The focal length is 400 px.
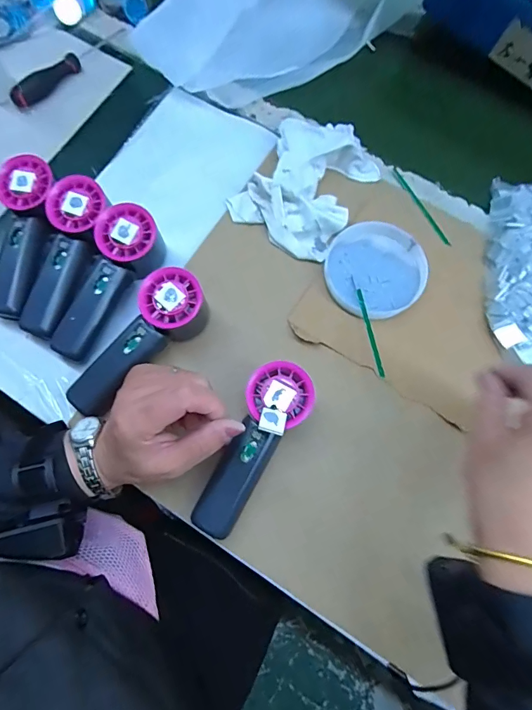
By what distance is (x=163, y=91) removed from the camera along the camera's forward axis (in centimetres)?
49.3

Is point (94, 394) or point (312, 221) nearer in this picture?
point (94, 394)

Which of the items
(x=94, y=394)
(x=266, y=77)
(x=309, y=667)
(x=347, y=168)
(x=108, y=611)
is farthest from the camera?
(x=309, y=667)

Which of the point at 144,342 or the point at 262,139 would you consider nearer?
the point at 144,342

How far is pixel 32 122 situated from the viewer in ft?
1.624

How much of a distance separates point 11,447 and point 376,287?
369mm

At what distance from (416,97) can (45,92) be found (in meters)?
0.465

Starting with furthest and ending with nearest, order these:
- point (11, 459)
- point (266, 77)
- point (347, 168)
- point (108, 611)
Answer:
point (266, 77) > point (347, 168) > point (11, 459) > point (108, 611)

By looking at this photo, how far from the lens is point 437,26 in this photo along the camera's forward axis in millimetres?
535

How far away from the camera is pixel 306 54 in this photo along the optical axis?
51.0 centimetres

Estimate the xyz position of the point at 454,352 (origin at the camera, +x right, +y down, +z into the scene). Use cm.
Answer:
(19.2, -0.2, 42.0)

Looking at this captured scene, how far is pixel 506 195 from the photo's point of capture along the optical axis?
465 mm

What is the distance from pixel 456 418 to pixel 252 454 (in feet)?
0.638

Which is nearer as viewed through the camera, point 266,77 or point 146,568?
point 146,568

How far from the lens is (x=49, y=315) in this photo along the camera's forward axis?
0.374 meters

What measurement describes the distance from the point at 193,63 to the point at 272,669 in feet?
3.840

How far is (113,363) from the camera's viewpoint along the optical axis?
0.362 metres

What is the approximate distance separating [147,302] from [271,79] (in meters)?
0.340

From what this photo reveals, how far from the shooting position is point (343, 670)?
36.72 inches

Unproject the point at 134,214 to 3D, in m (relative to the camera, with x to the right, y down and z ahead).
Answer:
(-0.125, -0.132, 0.386)

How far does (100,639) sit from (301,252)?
14.55 inches

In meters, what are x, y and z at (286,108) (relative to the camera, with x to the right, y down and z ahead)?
(0.024, -0.294, 0.501)

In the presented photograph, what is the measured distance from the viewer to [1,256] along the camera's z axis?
403 millimetres
